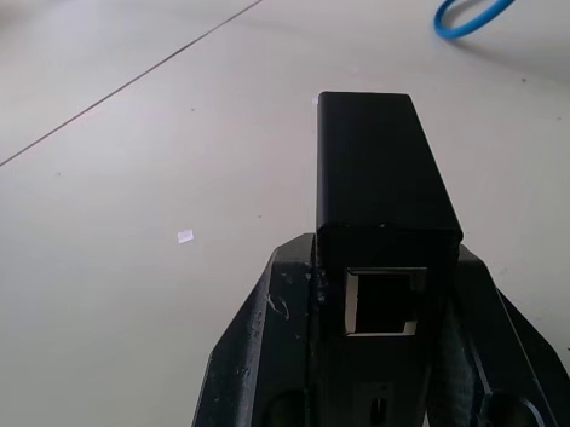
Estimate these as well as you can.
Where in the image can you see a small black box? <380, 202>
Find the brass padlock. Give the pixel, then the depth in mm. I can't tell, because I don't see any brass padlock.
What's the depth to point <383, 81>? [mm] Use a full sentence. The scene depth at point <383, 81> is 220 mm.
